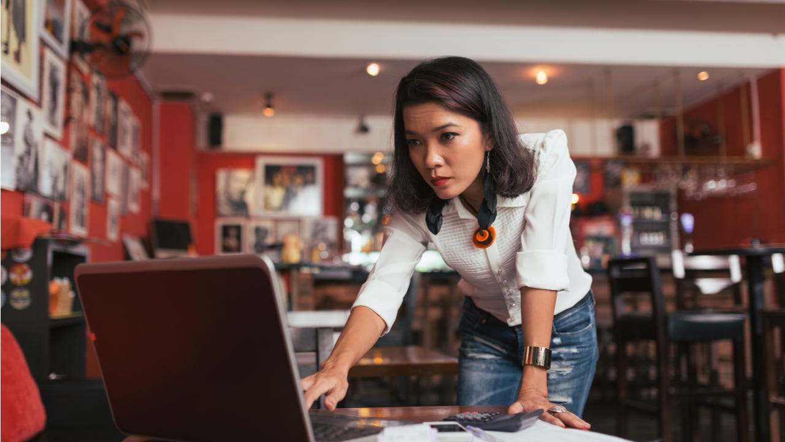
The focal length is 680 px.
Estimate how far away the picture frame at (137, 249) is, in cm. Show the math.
Endpoints: (127, 234), (140, 260)
Actual span ~ 25.0 cm
Span in pixels = sqrt((140 - 127)**2 + (260 - 234)**2) = 29 px
Distance from the camera = focal length * actual span / span in pixels = 680 * 25.0 / 29 = 586.2 cm
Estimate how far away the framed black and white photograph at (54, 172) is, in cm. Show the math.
Endpoints: (56, 142), (51, 198)
Actual span ~ 30.1 cm
Span in pixels = sqrt((56 - 51)**2 + (198 - 142)**2) = 56 px
Distance from the camera = focal length * actual span / span in pixels = 680 * 30.1 / 56 = 365.5 cm
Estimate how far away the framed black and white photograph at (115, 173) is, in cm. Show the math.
Endpoints: (114, 151), (113, 195)
Actual span ~ 32.8 cm
Span in pixels = sqrt((114 - 113)**2 + (195 - 151)**2) = 44 px
Distance from the camera = focal length * actual span / span in pixels = 680 * 32.8 / 44 = 506.9 cm
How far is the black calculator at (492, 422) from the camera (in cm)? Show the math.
Endpoints: (443, 420), (540, 415)
Actual span ~ 12.5 cm
Span in pixels = sqrt((540 - 443)**2 + (420 - 415)**2) = 97 px
Distance from the camera = focal length * actual span / span in pixels = 680 * 12.5 / 97 = 87.6 cm
